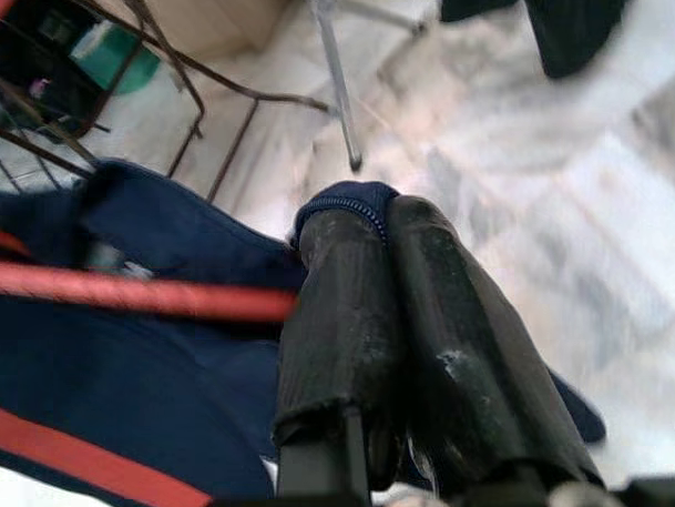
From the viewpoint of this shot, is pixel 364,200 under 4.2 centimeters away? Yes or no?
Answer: No.
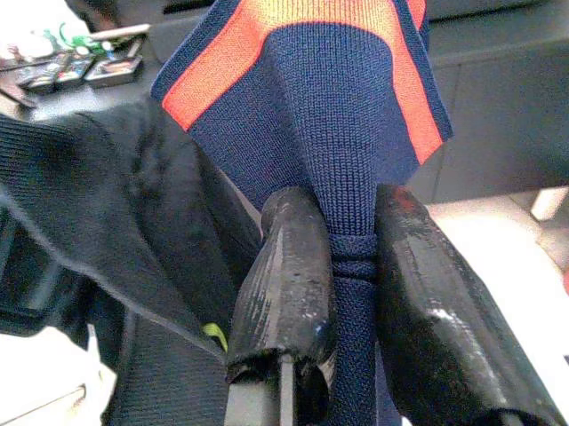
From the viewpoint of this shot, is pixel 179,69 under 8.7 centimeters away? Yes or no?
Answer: No.
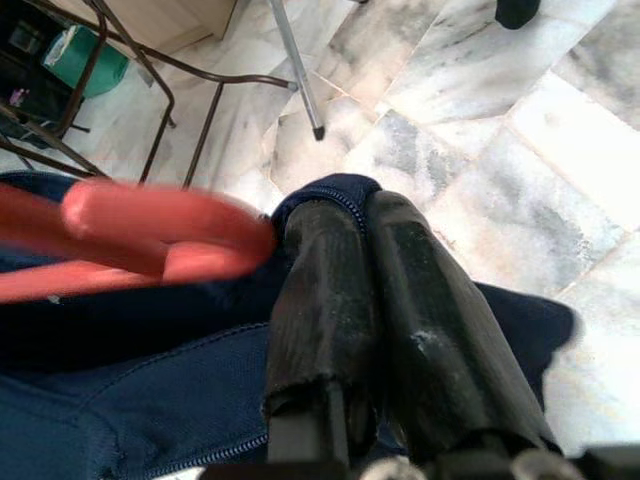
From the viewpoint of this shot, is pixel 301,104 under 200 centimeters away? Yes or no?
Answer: Yes.
